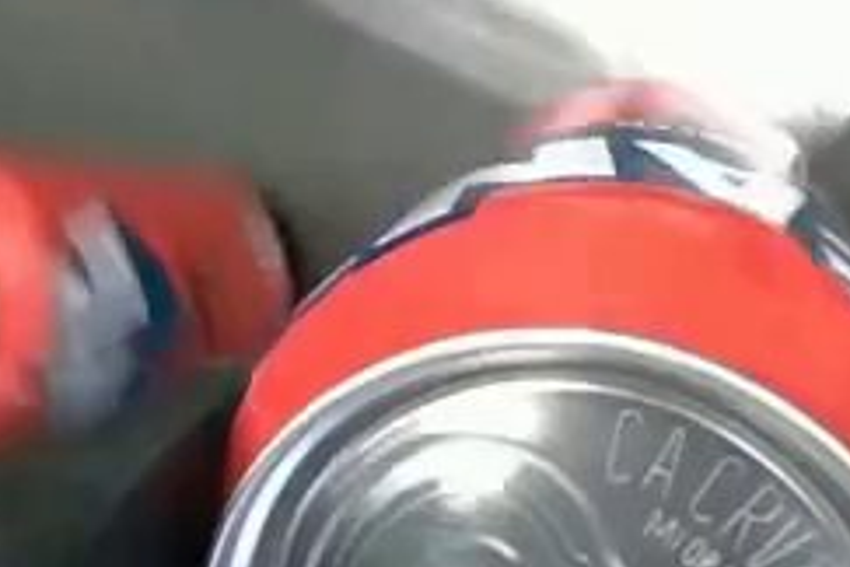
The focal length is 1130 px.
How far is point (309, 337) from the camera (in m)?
0.085
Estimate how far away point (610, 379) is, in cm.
7.4
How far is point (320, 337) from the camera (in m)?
0.084
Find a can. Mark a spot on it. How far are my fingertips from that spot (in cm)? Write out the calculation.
Where the fingertips would meet: at (590, 394), depth: about 10.9 cm
Can: at (5, 281), depth: about 24.1 cm
Ahead = object depth - fingertip depth = 24.1 - 10.9 = 13.2 cm
Right of the fingertips: about -11.2 cm
Down from the fingertips: about -0.2 cm
Straight-line distance = sqrt(ahead^2 + right^2 + down^2) = sqrt(13.2^2 + (-11.2)^2 + (-0.2)^2) = 17.3 cm
